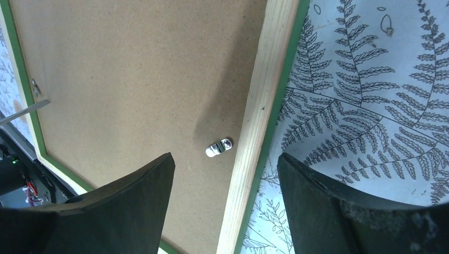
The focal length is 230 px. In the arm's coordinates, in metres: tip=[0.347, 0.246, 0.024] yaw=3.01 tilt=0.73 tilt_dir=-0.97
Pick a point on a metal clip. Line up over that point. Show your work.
Metal clip: pixel (223, 145)
Where the gripper would land: (232, 152)
Offset right in the image ≈ -0.006 m
Offset up in the image ≈ 0.003 m
Image right, in the arm's axes = (cos(yaw), sin(yaw)) = (cos(3.01), sin(3.01)) = (-0.991, 0.131)
Image up, in the arm's axes = (-sin(yaw), cos(yaw)) = (-0.131, -0.991)
Move = offset right · image right + offset up · image up = -0.006 · (-0.991, 0.131) + 0.003 · (-0.131, -0.991) = (0.006, -0.004) m
New position = tip + move = (0.347, 0.246) + (0.006, -0.004) = (0.353, 0.242) m
Distance to move = √(0.006² + (-0.004)²) = 0.007 m
Lined up to begin with (within 0.02 m)? 0.007 < 0.02, so yes
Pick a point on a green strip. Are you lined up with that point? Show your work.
Green strip: pixel (299, 14)
Where the gripper would land: (232, 152)
Offset right in the image ≈ 0.034 m
Offset up in the image ≈ 0.083 m
Image right, in the arm's axes = (cos(yaw), sin(yaw)) = (cos(3.01), sin(3.01)) = (-0.991, 0.131)
Image up, in the arm's axes = (-sin(yaw), cos(yaw)) = (-0.131, -0.991)
Move = offset right · image right + offset up · image up = 0.034 · (-0.991, 0.131) + 0.083 · (-0.131, -0.991) = (-0.045, -0.078) m
New position = tip + move = (0.347, 0.246) + (-0.045, -0.078) = (0.302, 0.168) m
Distance to move = √((-0.045)² + (-0.078)²) = 0.090 m
Lined up (within 0.02 m)? 0.090 ≥ 0.02, so no
